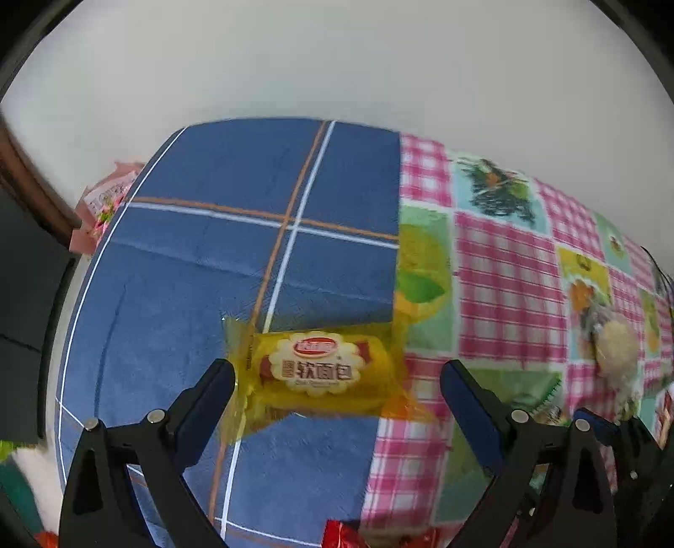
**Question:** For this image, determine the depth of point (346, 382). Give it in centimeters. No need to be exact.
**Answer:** I'd say 11 cm.

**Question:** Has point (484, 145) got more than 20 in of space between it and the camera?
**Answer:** No.

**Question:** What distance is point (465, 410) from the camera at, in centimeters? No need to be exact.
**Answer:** Around 8 cm.

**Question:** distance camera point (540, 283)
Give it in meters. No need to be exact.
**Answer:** Its depth is about 0.18 m.

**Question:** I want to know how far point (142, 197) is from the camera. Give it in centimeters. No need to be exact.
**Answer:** Estimated at 21 cm.

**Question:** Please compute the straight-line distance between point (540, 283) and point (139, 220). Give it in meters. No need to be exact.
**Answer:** About 0.38 m.

